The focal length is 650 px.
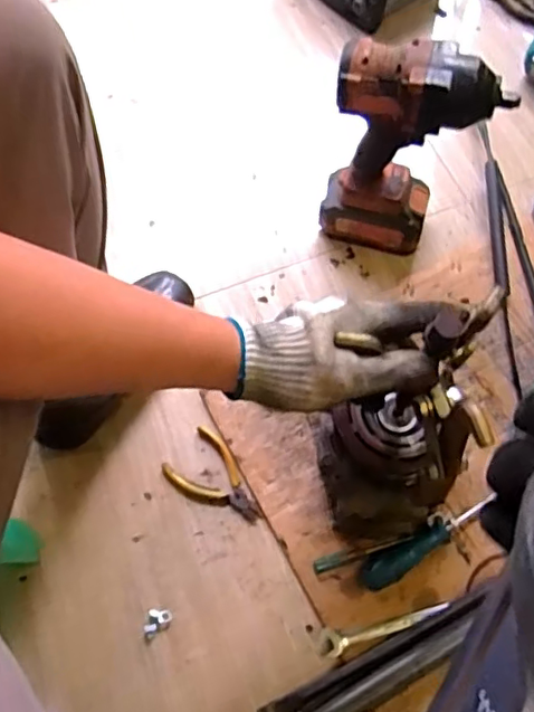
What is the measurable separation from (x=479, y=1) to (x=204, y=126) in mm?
513

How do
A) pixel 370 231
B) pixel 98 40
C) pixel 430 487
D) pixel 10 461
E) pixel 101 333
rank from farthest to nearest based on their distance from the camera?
pixel 98 40, pixel 370 231, pixel 430 487, pixel 10 461, pixel 101 333

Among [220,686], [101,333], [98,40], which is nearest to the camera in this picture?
[101,333]

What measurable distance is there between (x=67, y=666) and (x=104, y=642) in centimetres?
4.0

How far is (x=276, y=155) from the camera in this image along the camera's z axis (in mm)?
938

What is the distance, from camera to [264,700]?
2.131 feet

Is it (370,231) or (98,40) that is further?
(98,40)

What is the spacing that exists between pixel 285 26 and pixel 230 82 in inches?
5.68

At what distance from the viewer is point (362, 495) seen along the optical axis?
601mm

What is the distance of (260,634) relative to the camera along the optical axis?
67.1cm

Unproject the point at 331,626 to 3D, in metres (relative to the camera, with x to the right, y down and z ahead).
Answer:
(0.063, 0.263, 0.659)

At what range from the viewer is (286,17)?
3.381 ft

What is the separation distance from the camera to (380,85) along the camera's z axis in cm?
59.9

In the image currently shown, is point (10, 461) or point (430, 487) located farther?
point (430, 487)

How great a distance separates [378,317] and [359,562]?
1.106 feet

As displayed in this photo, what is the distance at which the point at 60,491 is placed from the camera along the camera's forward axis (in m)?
0.730

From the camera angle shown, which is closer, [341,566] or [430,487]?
[430,487]

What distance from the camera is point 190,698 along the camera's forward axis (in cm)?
65.3

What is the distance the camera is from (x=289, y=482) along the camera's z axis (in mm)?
720

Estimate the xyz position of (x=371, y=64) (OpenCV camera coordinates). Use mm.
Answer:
(100, -279, 599)

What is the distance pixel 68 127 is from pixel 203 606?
49.5 cm

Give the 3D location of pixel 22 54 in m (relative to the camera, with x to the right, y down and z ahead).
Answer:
(-0.138, -0.171, 0.352)

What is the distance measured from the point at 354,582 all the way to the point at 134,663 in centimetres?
23.1
